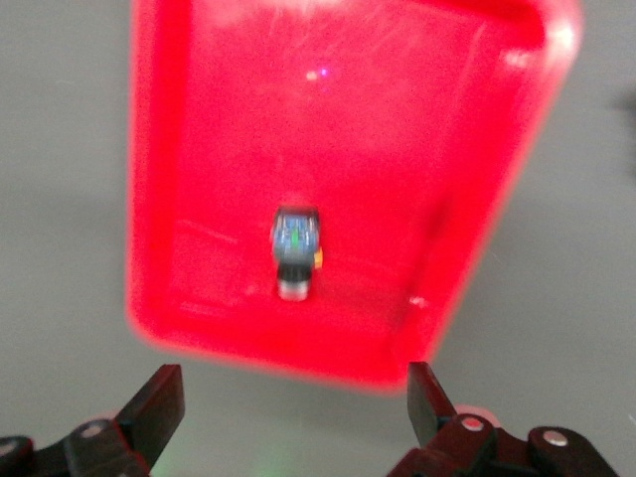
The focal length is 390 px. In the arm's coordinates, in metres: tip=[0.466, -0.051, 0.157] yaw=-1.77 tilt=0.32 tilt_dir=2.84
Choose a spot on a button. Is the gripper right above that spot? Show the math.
Button: pixel (295, 249)
Spot straight below the gripper: (312, 254)
Error right in the picture ≈ -0.012 m
Error up in the picture ≈ 0.005 m
Picture right, in the arm's axes = (cos(yaw), sin(yaw)) = (cos(-1.77), sin(-1.77)) = (-0.198, -0.980)
Picture up, in the arm's axes = (-sin(yaw), cos(yaw)) = (0.980, -0.198)
Move = error right * picture right + error up * picture up = -0.012 * (-0.198, -0.980) + 0.005 * (0.980, -0.198) = (0.007, 0.011) m
Target = tip + move = (0.466, -0.051) + (0.007, 0.011) = (0.473, -0.040) m
Distance to move = sqrt(0.007^2 + 0.011^2) = 0.013 m
Lined up (within 0.02 m)? 0.013 < 0.02, so yes
